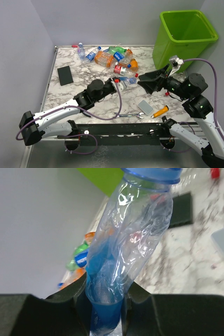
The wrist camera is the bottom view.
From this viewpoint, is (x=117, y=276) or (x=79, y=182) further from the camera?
(x=79, y=182)

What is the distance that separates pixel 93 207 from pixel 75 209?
0.106 metres

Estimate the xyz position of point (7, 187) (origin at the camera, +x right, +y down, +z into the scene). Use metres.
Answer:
(-0.396, -0.247, 0.508)

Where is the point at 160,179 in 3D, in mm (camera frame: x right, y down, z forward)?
(22, -35, 64)

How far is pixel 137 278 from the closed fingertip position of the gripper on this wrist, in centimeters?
29.3

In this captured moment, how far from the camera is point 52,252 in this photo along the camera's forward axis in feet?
2.168

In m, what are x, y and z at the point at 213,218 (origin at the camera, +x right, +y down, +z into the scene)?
(0.258, -0.089, 0.347)

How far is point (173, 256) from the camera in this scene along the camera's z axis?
37.8cm

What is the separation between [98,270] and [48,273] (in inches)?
26.07

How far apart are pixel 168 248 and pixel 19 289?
0.637 metres

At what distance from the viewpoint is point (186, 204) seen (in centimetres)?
38.6

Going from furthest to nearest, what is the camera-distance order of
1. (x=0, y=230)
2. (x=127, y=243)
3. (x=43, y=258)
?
(x=43, y=258) → (x=0, y=230) → (x=127, y=243)

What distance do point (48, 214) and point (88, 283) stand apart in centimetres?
61.8

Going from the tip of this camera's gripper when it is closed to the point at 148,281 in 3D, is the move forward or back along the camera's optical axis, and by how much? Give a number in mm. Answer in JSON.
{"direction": "forward", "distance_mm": 249}

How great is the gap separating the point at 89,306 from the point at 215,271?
0.318 meters

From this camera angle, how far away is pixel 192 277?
0.326 metres

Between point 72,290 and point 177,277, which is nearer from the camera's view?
point 72,290

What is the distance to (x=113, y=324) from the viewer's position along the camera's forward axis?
0.303 feet

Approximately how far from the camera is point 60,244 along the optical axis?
2.212ft

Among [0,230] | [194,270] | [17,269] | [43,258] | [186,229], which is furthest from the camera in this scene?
[43,258]

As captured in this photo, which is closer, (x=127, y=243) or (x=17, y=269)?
(x=127, y=243)

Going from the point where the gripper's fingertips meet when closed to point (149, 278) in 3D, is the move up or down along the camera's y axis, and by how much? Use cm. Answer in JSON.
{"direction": "down", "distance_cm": 5.2}

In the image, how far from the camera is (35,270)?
62.8 cm

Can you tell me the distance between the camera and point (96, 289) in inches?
3.41

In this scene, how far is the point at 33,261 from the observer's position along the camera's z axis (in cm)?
61.7

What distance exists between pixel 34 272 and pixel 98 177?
498 millimetres

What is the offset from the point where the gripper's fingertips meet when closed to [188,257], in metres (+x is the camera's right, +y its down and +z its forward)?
(0.201, -0.009, 0.202)
